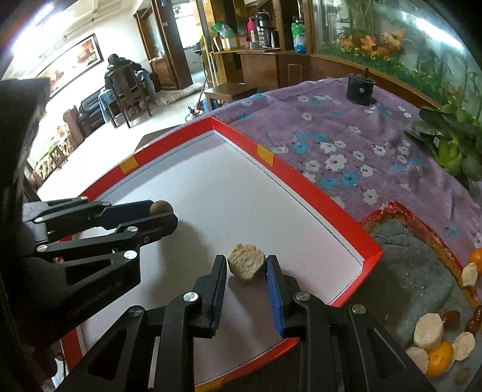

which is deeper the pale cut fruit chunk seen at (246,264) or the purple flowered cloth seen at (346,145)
purple flowered cloth
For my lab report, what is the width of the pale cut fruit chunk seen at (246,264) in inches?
0.9
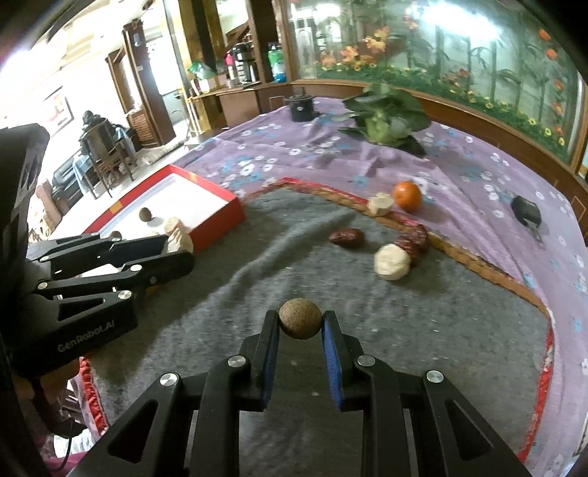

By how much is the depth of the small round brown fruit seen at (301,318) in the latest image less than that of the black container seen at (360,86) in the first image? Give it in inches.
5.7
